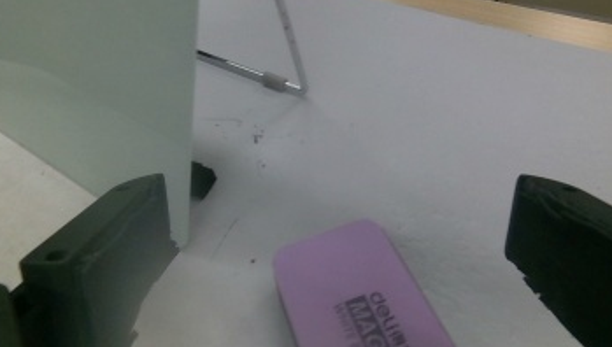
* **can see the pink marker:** false
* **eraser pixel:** 362,305
